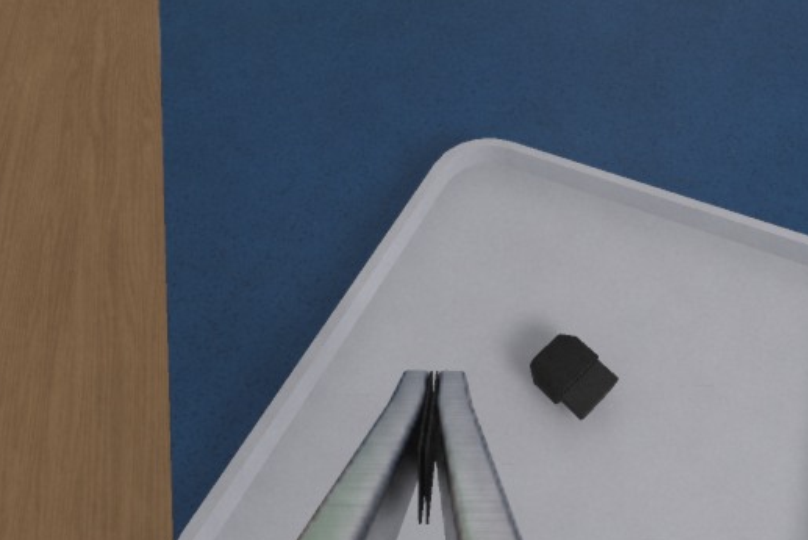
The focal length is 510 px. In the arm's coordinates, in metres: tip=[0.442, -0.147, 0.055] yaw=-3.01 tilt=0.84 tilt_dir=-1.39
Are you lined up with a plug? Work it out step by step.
Plug: pixel (572, 374)
Where the gripper would land, going straight down: (452, 452)
Offset right in the picture: about 0.053 m
Offset up in the picture: about 0.028 m
Picture right, in the arm's axes = (cos(yaw), sin(yaw)) = (cos(-3.01), sin(-3.01)) = (-0.991, -0.131)
Picture up, in the arm's axes = (-sin(yaw), cos(yaw)) = (0.131, -0.991)
Move = offset right * picture right + offset up * picture up = 0.053 * (-0.991, -0.131) + 0.028 * (0.131, -0.991) = (-0.049, -0.035) m
New position = tip + move = (0.442, -0.147) + (-0.049, -0.035) = (0.393, -0.182) m
Length of the move = sqrt((-0.049)^2 + (-0.035)^2) = 0.060 m
Lined up (within 0.02 m)? 0.060 >= 0.02, so no
